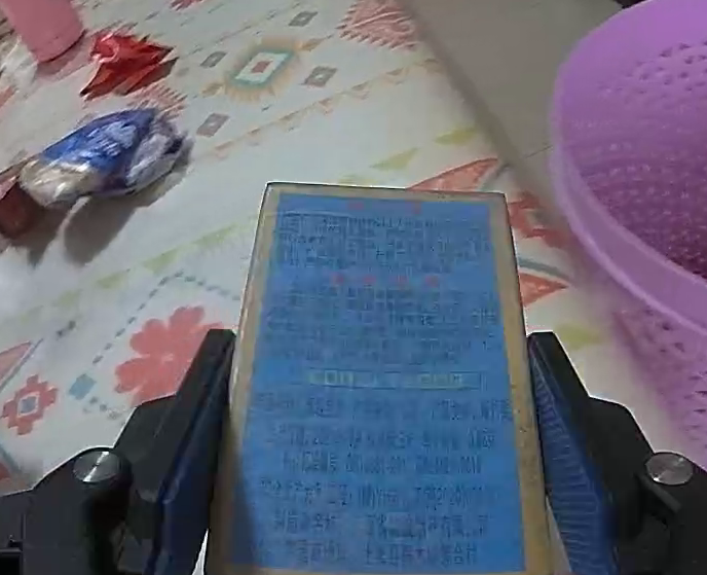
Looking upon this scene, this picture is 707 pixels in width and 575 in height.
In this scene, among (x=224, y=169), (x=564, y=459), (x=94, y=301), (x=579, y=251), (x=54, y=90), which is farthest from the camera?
(x=54, y=90)

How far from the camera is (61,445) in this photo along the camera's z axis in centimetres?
25.2

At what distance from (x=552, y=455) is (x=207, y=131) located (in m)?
0.320

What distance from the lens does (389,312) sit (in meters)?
0.116

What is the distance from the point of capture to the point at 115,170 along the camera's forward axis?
0.335 metres

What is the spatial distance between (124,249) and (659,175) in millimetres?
292

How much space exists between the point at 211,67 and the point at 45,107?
0.193m

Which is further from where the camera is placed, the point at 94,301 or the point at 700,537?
the point at 94,301

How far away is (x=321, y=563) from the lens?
9.2 centimetres

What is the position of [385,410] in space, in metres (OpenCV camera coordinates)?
(0.005, 0.021, 0.105)

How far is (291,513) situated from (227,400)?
0.023 m

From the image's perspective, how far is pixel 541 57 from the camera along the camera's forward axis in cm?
153.4

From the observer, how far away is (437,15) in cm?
184.7

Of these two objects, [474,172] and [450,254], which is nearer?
[450,254]

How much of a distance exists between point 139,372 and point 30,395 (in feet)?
0.225

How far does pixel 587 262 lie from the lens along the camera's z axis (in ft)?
0.712

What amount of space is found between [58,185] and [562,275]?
0.263 metres

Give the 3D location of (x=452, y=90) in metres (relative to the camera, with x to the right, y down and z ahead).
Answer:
(0.051, -0.100, 0.309)

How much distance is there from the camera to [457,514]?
0.313ft

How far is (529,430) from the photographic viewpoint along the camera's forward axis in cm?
10.3

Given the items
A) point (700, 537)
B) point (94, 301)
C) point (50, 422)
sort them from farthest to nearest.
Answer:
1. point (94, 301)
2. point (50, 422)
3. point (700, 537)

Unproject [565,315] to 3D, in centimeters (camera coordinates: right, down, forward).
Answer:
(7.2, 1.1, 20.9)

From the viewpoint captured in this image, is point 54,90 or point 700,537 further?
point 54,90
